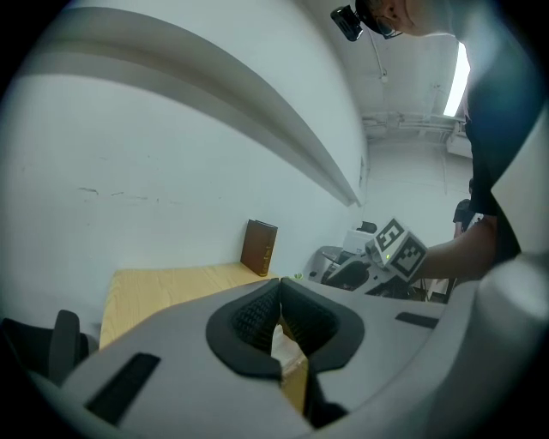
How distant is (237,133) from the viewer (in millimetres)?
484

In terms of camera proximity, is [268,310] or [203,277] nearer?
[268,310]

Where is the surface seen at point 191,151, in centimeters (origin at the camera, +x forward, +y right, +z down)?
(37.7, -29.5, -23.3)

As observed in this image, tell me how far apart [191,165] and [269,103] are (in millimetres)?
424

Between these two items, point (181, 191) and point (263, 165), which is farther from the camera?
point (263, 165)

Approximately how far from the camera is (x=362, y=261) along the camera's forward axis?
23.4 cm

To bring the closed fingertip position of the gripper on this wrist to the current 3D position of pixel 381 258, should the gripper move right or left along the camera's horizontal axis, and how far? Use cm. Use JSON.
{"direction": "right", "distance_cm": 17.4}

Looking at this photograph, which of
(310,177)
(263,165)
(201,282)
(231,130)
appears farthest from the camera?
(310,177)

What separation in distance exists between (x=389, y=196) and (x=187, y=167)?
320.0 centimetres

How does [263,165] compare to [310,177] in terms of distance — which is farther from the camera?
[310,177]

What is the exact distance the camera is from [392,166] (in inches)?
83.01

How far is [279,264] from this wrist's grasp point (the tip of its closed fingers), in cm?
82.1

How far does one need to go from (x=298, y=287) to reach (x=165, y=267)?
1.724ft

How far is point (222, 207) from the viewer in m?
0.51

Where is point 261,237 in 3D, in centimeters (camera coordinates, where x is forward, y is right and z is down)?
(54.9, -6.4, 8.4)

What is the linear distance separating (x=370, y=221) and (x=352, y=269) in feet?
9.29

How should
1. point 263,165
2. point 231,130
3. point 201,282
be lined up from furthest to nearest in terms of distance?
point 263,165 → point 231,130 → point 201,282

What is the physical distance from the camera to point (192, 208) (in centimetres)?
42.3

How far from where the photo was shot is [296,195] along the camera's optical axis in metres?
0.88

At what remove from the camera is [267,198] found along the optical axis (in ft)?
2.25

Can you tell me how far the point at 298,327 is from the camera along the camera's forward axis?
0.250ft

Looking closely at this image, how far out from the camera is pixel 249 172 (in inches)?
22.51

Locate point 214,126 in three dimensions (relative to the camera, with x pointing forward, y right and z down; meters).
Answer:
(0.410, -0.235, -0.351)

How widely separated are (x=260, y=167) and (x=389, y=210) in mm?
2847

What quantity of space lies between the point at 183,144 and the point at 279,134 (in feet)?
1.66

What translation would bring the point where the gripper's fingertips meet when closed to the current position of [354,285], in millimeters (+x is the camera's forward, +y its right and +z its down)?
(134, 167, 97)

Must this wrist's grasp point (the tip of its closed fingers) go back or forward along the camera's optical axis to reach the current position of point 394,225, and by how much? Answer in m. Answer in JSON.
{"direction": "forward", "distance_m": 0.069}
